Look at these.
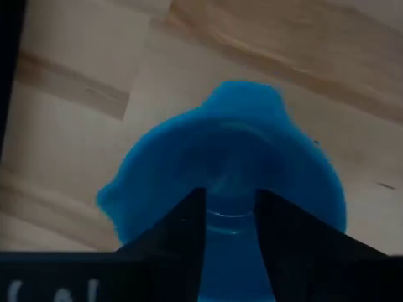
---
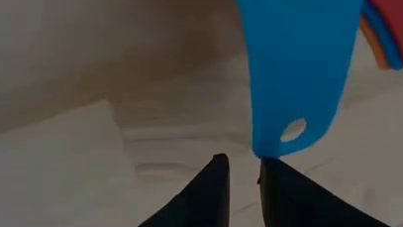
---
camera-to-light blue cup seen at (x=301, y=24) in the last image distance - 8.0 centimetres.
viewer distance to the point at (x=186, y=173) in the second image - 14.9 centimetres.
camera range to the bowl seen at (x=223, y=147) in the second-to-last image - 11.7 centimetres.
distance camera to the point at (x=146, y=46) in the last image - 12.9 centimetres.
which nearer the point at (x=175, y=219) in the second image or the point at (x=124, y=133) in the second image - The point at (x=175, y=219) in the second image.
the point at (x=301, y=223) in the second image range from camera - 6.7 centimetres.
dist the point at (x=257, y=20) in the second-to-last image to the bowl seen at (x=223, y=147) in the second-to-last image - 5.2 centimetres.
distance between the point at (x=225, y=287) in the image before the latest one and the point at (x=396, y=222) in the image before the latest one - 8.1 centimetres.
